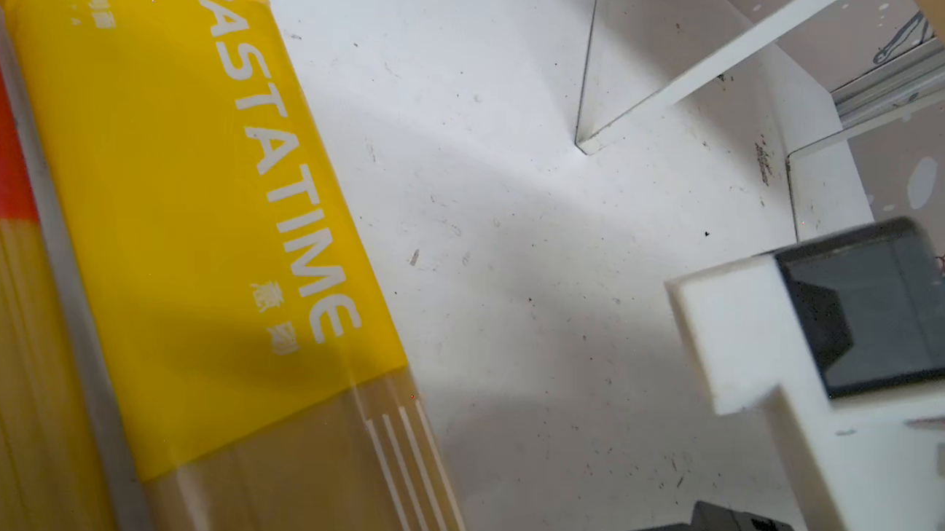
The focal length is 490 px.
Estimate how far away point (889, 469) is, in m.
0.095
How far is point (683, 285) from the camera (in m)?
0.104
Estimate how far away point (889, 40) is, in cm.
65.5
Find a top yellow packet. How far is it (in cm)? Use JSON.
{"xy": [238, 304], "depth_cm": 14.4}
